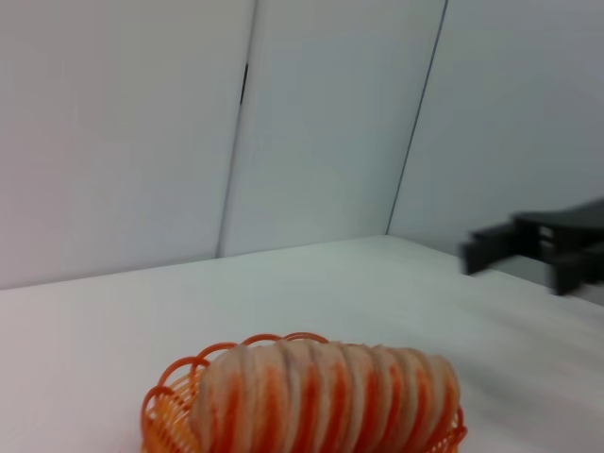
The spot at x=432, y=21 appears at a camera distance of 799 mm.
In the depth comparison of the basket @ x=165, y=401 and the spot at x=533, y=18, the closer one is the basket @ x=165, y=401.
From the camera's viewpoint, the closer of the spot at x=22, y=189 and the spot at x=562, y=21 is the spot at x=22, y=189.
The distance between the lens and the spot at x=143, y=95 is 496 mm.
